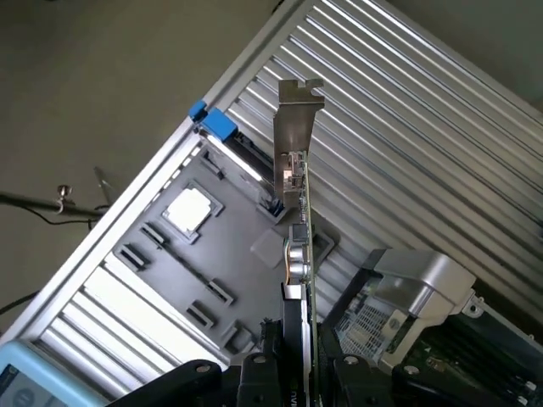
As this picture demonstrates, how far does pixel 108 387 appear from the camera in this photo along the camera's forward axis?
40.5cm

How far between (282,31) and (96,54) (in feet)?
3.848

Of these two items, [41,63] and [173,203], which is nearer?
[173,203]

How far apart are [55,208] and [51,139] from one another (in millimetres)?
879

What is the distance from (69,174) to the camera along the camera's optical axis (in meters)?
1.264

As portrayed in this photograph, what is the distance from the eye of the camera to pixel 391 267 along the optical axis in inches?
13.48

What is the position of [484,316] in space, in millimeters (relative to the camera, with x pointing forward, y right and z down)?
(296, 191, 98)

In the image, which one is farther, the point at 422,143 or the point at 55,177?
the point at 55,177

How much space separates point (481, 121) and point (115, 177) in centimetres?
119.6

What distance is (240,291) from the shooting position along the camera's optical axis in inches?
16.68

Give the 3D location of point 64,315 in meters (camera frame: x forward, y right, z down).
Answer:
(0.418, -0.261, 0.136)

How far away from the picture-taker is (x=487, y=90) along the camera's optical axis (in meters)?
0.477

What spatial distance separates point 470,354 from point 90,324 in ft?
1.567

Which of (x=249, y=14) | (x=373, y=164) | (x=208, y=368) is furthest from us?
(x=249, y=14)

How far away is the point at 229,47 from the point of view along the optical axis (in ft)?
4.445

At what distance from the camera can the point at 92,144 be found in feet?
4.203

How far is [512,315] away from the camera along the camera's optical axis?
0.272 metres
